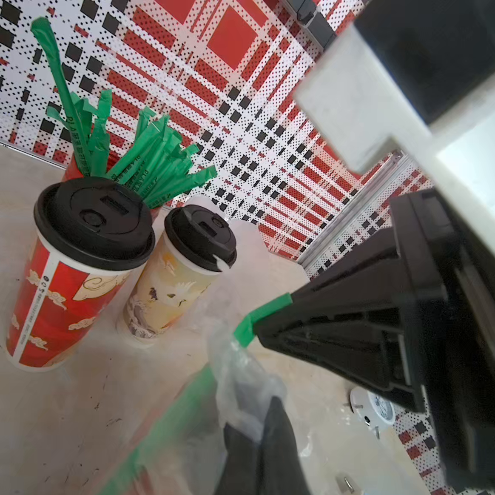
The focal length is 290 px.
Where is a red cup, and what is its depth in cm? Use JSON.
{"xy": [92, 217], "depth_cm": 21.1}
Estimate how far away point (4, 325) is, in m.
0.294
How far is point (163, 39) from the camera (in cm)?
48.6
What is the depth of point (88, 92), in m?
0.504
